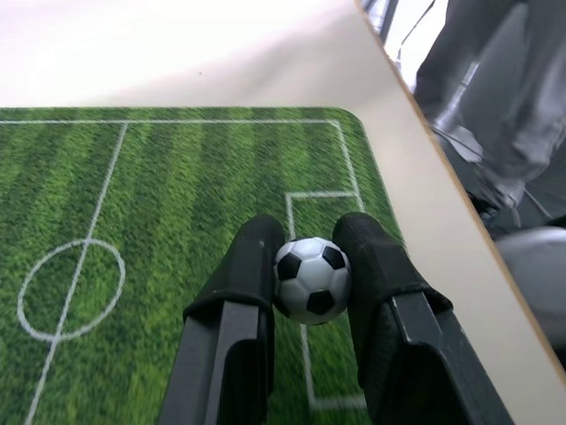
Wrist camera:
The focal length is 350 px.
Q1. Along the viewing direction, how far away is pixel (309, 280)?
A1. About 7.9 cm

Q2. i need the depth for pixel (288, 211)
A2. About 15.1 cm

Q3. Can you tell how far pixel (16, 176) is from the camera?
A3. About 16.4 cm

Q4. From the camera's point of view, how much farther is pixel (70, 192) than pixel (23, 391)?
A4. About 5.3 cm

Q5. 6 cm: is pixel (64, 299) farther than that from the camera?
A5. Yes

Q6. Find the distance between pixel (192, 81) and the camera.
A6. About 22.0 cm

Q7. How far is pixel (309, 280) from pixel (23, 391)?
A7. About 9.8 cm

